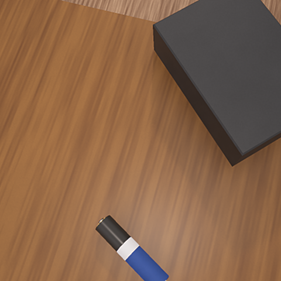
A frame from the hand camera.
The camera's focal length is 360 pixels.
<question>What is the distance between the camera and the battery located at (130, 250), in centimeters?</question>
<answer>18.1 centimeters</answer>
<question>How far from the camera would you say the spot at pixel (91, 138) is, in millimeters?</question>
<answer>210 millimeters</answer>
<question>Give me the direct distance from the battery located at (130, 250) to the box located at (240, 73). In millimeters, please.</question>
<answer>107 millimeters</answer>
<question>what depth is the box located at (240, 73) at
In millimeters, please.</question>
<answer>185 millimeters</answer>
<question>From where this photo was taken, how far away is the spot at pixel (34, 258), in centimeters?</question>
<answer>19.3 centimeters</answer>
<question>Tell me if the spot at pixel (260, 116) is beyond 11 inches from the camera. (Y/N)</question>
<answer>N</answer>
